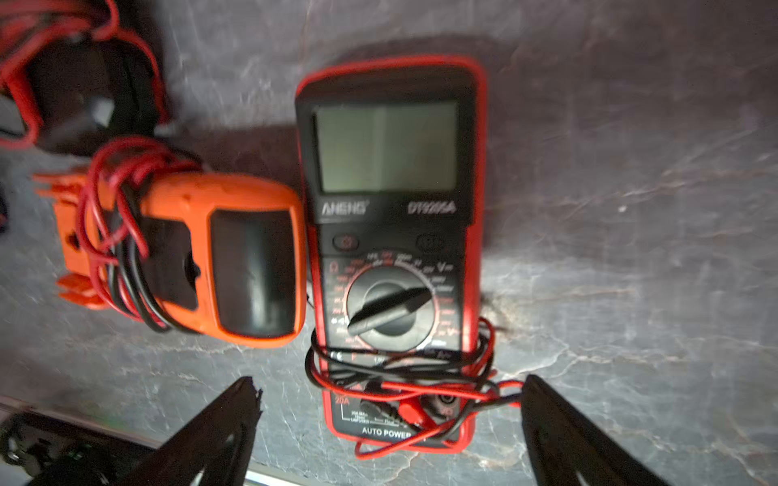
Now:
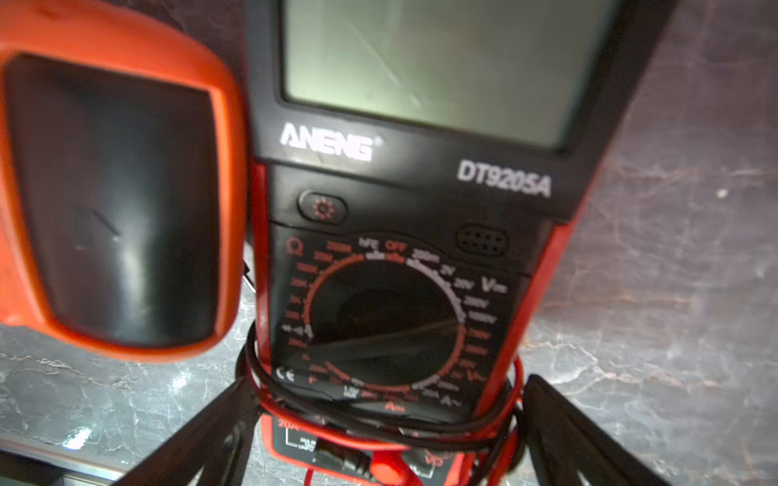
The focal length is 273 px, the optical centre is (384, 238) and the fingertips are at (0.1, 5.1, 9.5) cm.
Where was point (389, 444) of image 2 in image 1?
[407, 389]
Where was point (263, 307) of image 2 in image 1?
[320, 311]
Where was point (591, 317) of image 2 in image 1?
[553, 310]
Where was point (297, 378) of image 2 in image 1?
[344, 357]
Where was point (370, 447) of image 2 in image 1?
[396, 398]
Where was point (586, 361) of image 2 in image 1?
[559, 347]
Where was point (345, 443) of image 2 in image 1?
[379, 399]
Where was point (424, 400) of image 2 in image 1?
[426, 357]
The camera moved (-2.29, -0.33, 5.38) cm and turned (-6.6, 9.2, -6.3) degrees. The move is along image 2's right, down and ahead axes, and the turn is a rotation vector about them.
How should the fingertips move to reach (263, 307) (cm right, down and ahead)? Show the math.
In image 1: (320, 311)
Lens distortion: small, but non-square pixels can throw off triangulation
Depth by eye ~ 7.7 cm
Right of the camera = (x - centre x) * depth / focal length = (263 - 384) * 7.7 / 273 = -3.4 cm
Down from the camera = (y - centre y) * depth / focal length = (307 - 238) * 7.7 / 273 = 1.9 cm
Offset = (right, down, depth) - fingertips = (-3.4, 1.9, 7.7) - (0.1, 5.1, 9.5) = (-3.5, -3.2, -1.8) cm
Between the fingers? no
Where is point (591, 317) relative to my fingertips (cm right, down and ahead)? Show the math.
In image 1: (553, 310)
Lens distortion: small
With the camera's turn undone = (553, 310) rotated by (6.6, -9.2, 6.3) degrees = (488, 287)
Shift in x = 488 - 591 = -103 px
Pixels from centre = 488 - 384 = 104 px
Depth = (focal length * move right - pixels from centre * move ahead) / shift = (273 * (-2.29) - 104 * 5.38) / (-103) = (-625.17 - 559.52) / (-103) = -1184.69 / (-103) = 11.5 cm
Right of the camera ~ 8.8 cm
Down from the camera ~ 3.1 cm
Offset = (right, down, depth) - fingertips = (8.8, 3.1, 11.5) - (0.1, 5.1, 9.5) = (8.7, -2.0, 2.0) cm
Between the fingers? no
